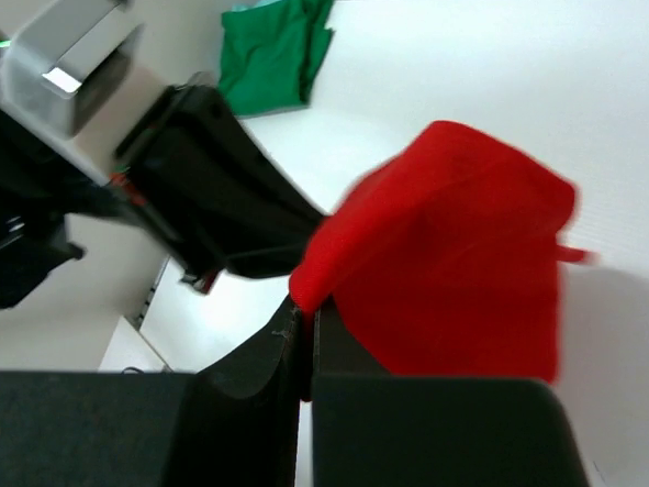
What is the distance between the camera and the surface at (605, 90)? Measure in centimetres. 43.5 cm
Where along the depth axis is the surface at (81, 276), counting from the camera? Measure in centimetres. 79.2 cm
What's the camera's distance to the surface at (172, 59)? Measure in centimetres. 77.0 cm
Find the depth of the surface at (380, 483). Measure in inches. 1.2 in
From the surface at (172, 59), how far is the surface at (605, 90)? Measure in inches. 26.7 in
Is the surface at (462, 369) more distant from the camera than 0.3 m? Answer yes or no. no
